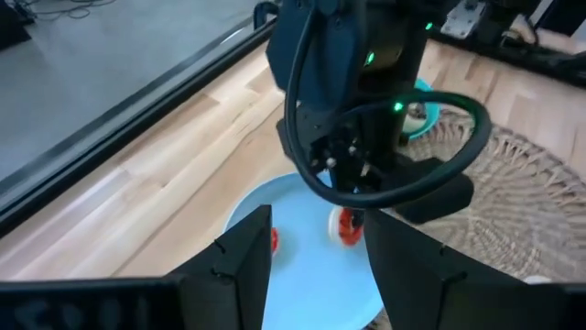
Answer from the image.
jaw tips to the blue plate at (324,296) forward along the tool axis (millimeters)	141
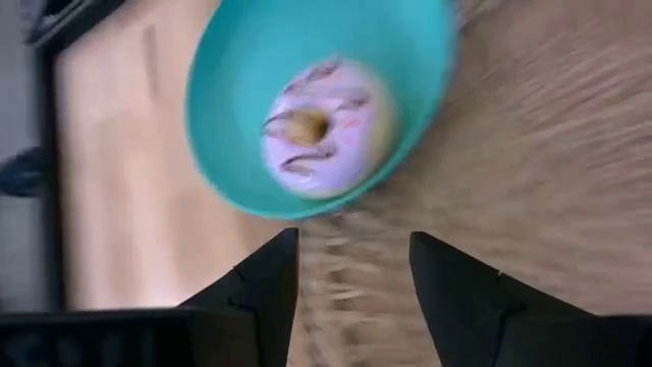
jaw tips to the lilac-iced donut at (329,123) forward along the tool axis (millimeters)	82
